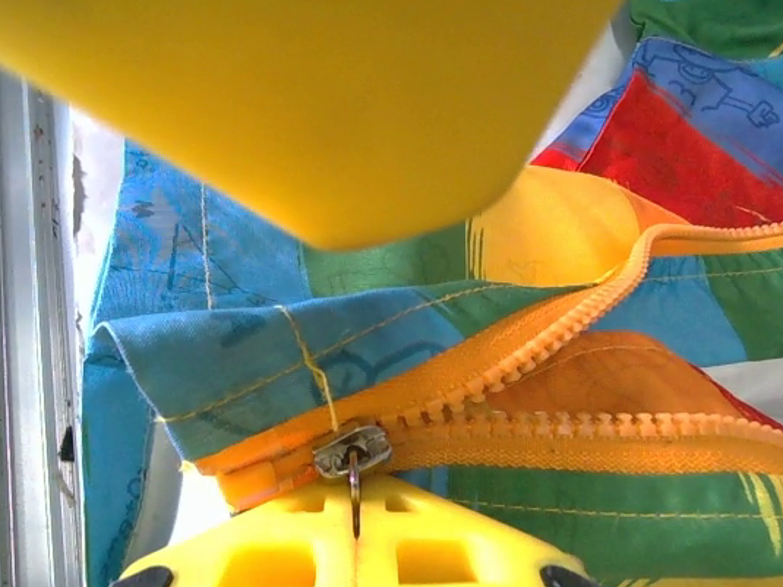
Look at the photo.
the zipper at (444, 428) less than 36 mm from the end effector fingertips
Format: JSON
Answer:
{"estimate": true}
